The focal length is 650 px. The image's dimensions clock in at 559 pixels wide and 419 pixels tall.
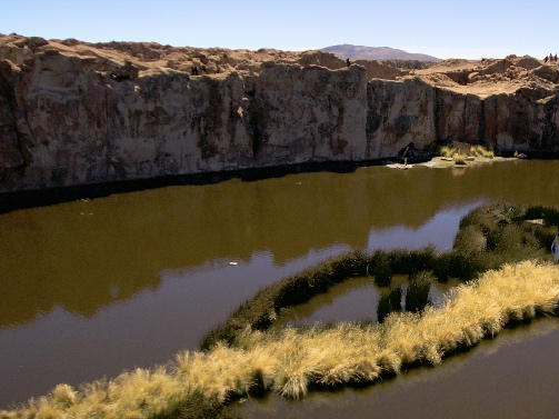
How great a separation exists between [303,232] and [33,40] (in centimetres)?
2099

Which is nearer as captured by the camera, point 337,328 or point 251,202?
point 337,328

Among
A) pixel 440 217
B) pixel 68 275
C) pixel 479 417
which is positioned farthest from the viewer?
pixel 440 217

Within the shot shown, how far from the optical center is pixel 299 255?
26.1m

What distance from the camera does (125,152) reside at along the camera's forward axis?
38023mm

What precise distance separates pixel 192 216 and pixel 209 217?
763 millimetres

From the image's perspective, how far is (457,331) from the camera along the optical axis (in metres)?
17.0

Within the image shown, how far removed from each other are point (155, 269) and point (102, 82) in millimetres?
14753

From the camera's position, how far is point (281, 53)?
2073 inches

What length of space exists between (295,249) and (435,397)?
12859mm

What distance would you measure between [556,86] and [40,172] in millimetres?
35710

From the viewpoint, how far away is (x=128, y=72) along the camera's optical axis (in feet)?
125

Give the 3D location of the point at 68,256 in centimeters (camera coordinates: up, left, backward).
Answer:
(-188, 728, -2660)

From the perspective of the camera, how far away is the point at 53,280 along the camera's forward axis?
79.3ft

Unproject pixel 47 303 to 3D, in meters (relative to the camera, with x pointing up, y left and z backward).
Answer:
(-3.02, 6.71, -22.15)

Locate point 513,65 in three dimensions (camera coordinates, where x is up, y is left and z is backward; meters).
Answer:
(13.08, -20.78, -56.35)

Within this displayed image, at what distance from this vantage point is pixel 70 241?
1115 inches

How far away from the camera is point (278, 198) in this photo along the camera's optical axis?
35.1 m

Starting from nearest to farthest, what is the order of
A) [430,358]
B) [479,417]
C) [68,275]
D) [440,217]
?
[479,417]
[430,358]
[68,275]
[440,217]

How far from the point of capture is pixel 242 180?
38.9m

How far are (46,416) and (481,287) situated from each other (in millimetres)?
12430

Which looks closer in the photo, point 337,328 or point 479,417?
point 479,417

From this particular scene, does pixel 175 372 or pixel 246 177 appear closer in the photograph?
pixel 175 372
